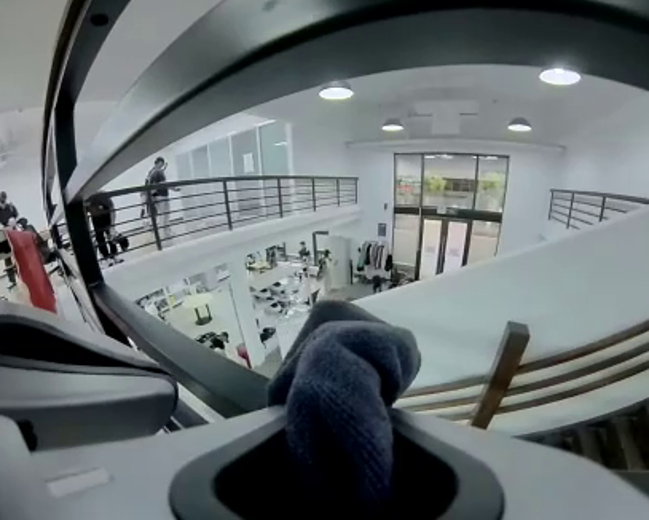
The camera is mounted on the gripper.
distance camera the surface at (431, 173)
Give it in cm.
687.8 cm.
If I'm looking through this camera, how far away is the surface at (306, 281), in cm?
623.9 cm.
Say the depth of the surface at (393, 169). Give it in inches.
I'd estimate 286.7 in.
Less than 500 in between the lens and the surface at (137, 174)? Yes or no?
yes
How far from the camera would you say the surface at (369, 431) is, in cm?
About 6.7 cm from the camera.
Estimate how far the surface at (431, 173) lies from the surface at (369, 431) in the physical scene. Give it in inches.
Roughly 315.8 in.
